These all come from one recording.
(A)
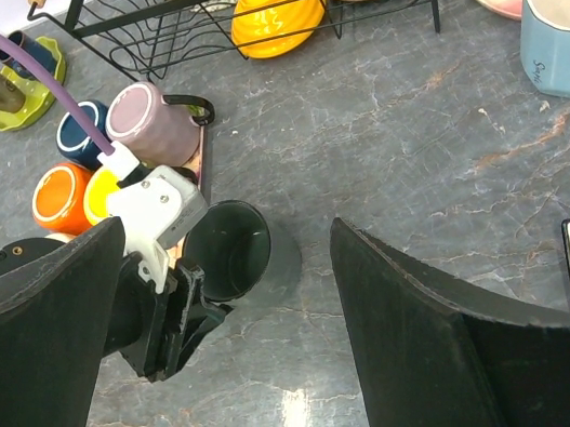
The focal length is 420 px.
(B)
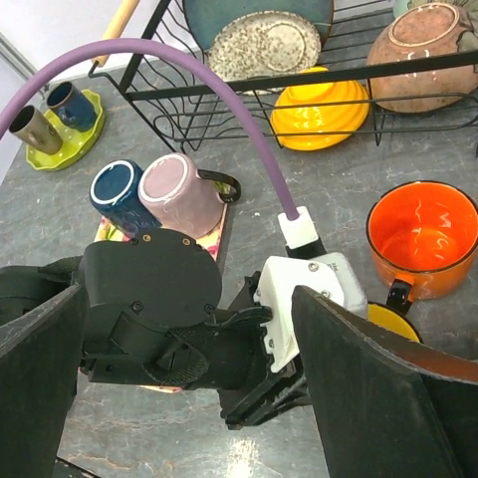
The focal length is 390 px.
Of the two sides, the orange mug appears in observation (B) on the right.
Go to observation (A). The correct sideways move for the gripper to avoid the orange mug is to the right.
